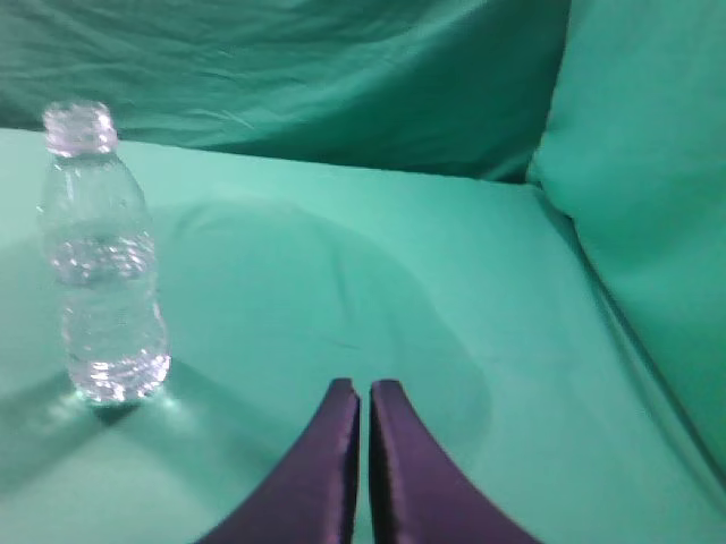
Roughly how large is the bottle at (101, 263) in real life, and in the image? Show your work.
Real size ≈ 17.5 cm
Edges: (78, 102), (121, 403)
Apparent size = √((121 − 78)² + (403 − 102)²) = 304 px
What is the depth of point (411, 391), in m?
0.372
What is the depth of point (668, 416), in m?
0.367
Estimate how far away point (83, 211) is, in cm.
27.8
